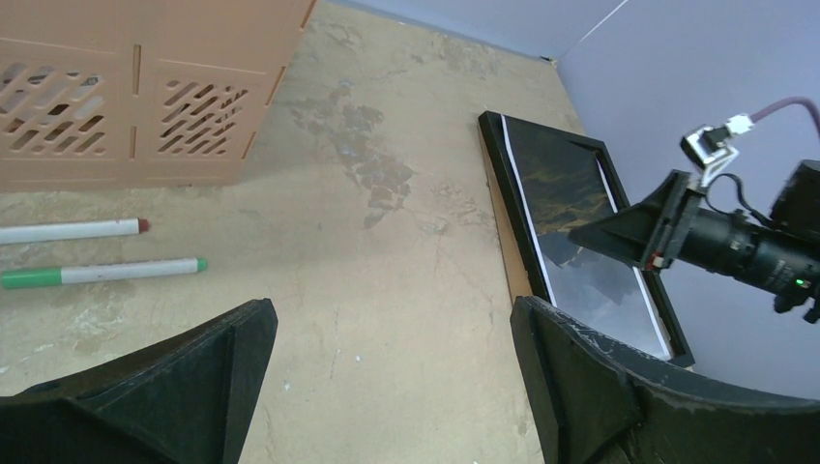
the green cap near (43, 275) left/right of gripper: left
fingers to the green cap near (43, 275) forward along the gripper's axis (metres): 0.089
